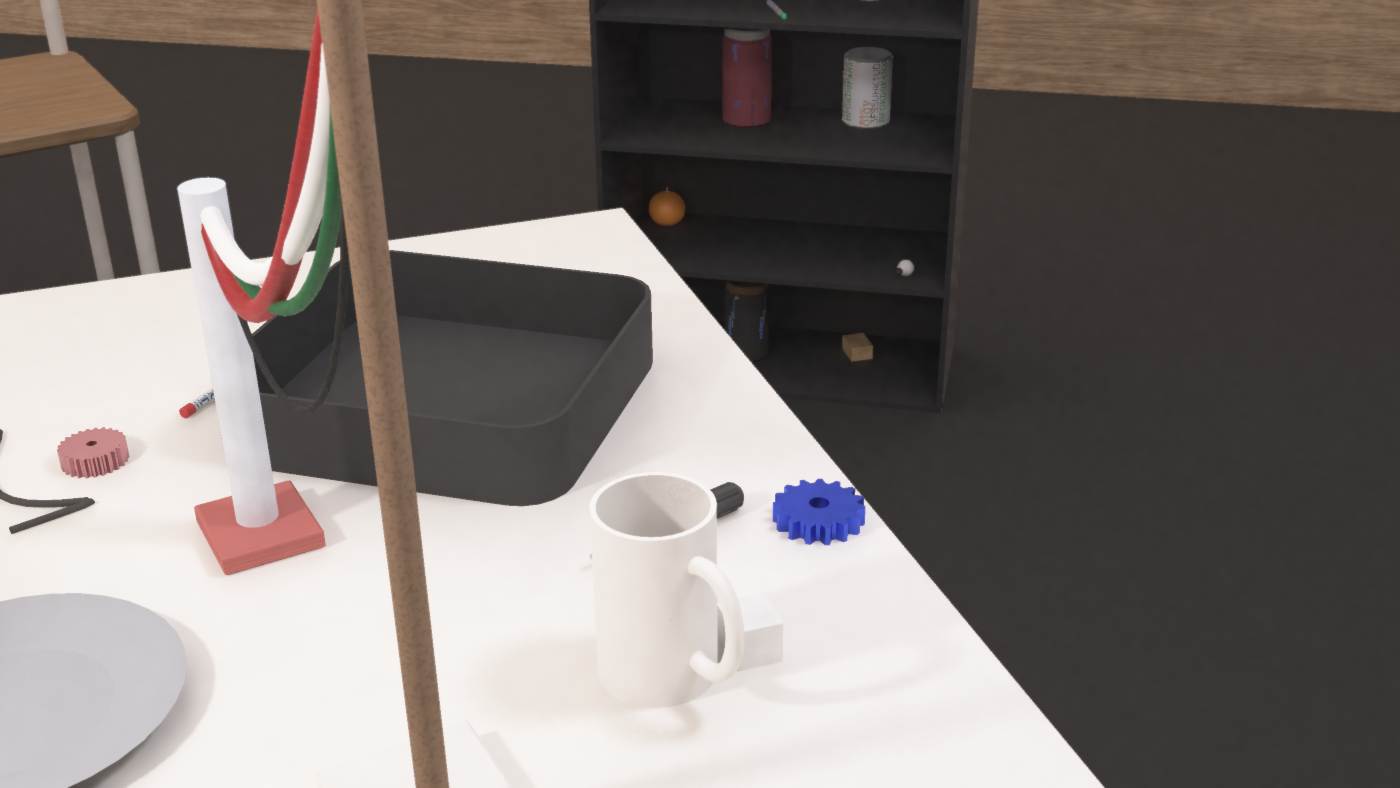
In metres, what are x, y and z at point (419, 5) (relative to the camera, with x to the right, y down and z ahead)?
(-0.730, -1.011, 4.163)

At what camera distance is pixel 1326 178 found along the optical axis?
11.106 feet

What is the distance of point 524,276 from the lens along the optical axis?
4.108 feet

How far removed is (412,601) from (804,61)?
1.951 m

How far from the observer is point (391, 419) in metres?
0.664

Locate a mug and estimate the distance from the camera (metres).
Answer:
(660,590), 0.835 metres

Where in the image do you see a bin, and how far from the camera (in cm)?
(466, 370), 121.6 cm

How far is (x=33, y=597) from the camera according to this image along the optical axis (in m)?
0.943

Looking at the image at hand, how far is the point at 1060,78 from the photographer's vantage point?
3891 mm

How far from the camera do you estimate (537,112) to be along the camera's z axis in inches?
150.34

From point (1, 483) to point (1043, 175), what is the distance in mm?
2679

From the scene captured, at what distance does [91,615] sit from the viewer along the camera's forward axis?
932mm

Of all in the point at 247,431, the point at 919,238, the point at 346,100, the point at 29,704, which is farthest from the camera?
the point at 919,238

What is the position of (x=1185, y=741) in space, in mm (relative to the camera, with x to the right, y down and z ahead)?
(556, 398, 1833)

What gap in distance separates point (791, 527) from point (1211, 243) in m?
2.308

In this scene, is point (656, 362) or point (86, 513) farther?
point (656, 362)

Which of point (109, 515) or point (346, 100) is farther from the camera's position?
point (109, 515)

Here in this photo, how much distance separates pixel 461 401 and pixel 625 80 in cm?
144.6

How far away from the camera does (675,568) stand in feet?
2.726
